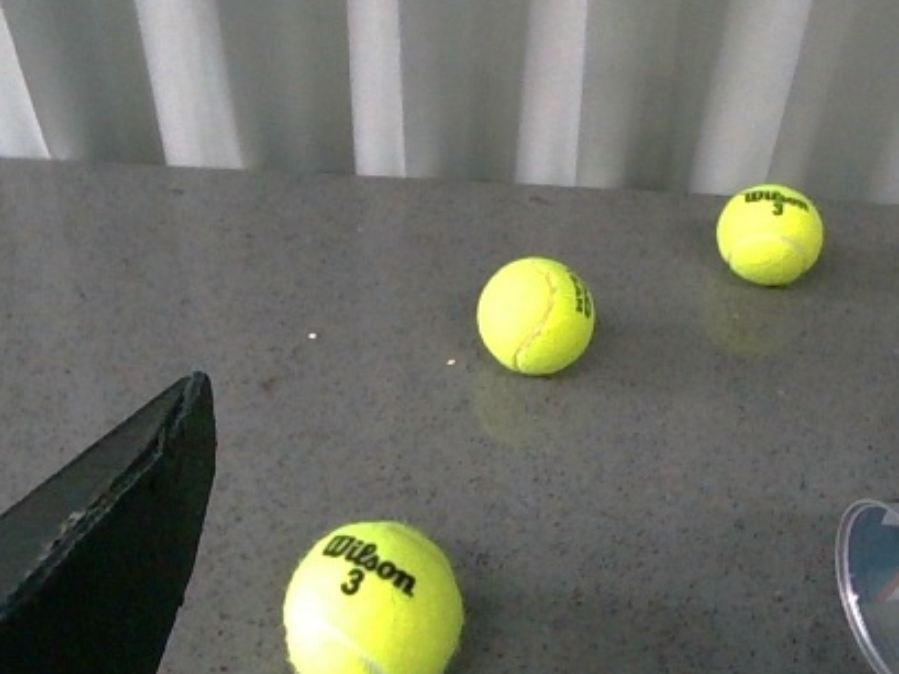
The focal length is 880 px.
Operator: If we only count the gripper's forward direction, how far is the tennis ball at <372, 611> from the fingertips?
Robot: approx. 12.2 cm
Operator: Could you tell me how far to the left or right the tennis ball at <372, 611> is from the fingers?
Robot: 4.7 cm left
